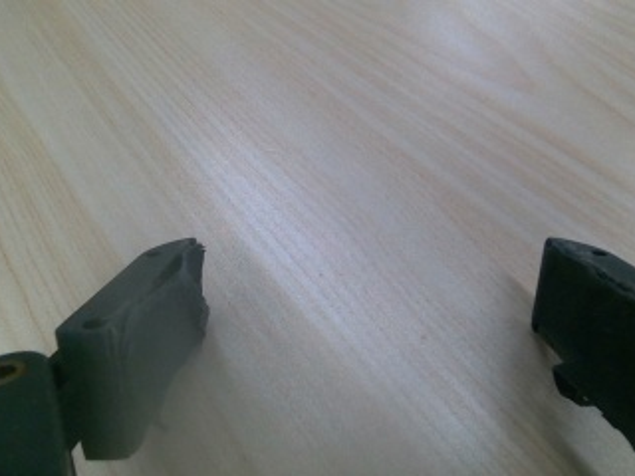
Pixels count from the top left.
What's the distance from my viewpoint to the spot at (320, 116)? Approximately 136 millimeters.
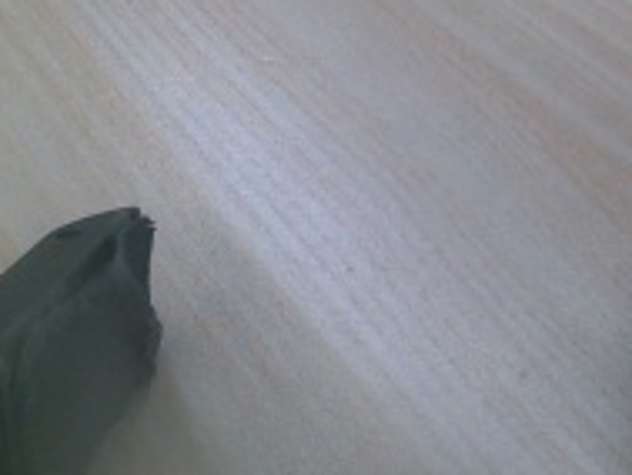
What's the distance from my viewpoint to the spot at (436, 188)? Approximately 115 millimeters.
